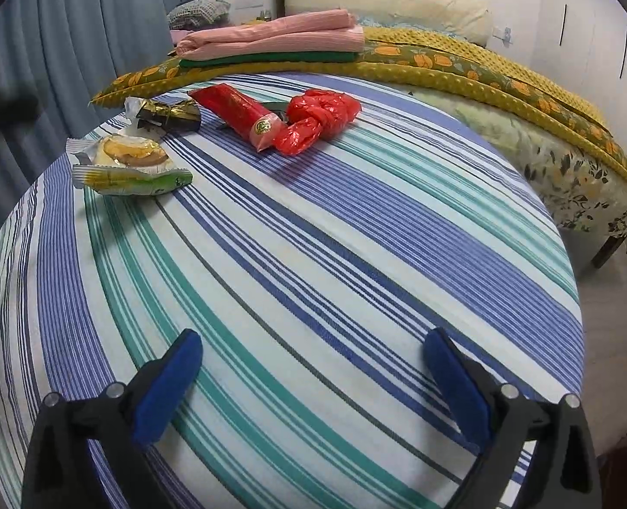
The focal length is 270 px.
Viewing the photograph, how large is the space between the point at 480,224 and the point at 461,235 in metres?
0.03

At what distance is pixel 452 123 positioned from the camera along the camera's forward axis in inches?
10.47

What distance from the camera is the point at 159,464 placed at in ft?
0.24

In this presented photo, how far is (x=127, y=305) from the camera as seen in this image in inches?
4.72

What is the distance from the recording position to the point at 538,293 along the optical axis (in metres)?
0.12

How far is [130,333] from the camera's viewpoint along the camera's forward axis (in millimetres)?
110

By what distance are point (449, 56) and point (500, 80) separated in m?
0.12

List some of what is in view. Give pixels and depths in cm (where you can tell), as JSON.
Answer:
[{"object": "bed", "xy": [528, 88]}, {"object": "yellow-green snack wrapper", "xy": [129, 166], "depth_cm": 13.8}, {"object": "striped cloth", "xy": [354, 244], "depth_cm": 14.6}, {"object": "long red packet", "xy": [242, 110], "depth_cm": 19.9}, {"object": "knotted red plastic bag", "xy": [324, 112], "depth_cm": 19.1}]

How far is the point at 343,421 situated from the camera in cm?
9.0

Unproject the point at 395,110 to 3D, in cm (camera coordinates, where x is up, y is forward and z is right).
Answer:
(17.3, 27.4, 9.7)

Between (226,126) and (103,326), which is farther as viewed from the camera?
(226,126)

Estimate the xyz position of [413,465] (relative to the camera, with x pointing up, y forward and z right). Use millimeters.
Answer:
(-84, 76, 41)

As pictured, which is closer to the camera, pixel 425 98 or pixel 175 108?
pixel 175 108

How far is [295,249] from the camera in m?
0.14

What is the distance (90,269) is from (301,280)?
0.479 ft

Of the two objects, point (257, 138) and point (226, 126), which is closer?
point (257, 138)

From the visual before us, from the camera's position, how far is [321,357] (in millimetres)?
108

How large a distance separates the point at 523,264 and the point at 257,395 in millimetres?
176
